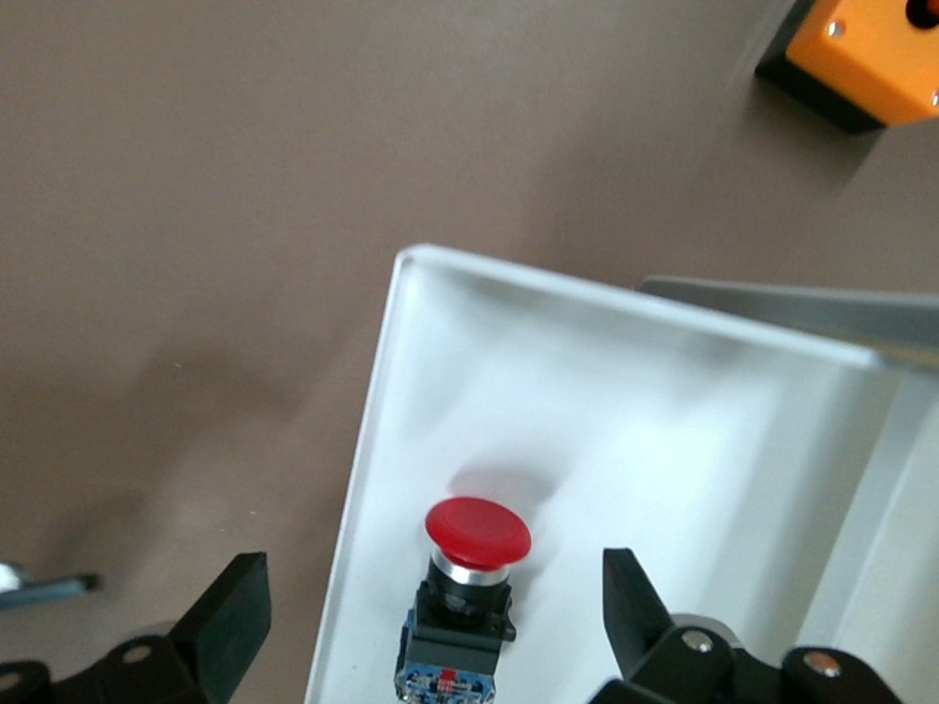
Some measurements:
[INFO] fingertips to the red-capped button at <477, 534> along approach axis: 31 mm.
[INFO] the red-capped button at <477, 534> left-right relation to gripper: Right.
